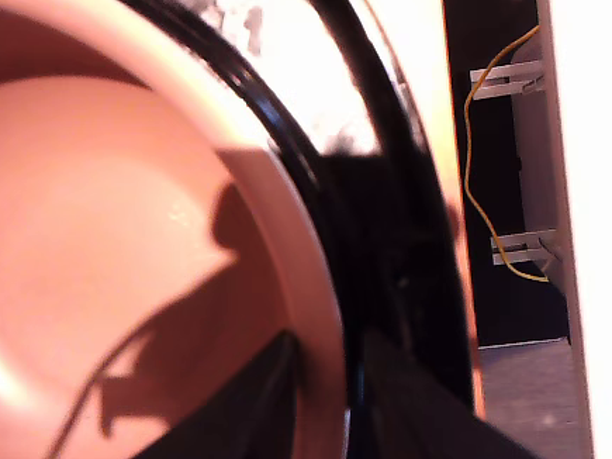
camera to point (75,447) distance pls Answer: Around 164 millimeters.
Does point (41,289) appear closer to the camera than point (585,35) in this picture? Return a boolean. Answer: True
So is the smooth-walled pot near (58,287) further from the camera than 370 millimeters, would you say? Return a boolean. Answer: False
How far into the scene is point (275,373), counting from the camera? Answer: Maybe 110 millimeters.
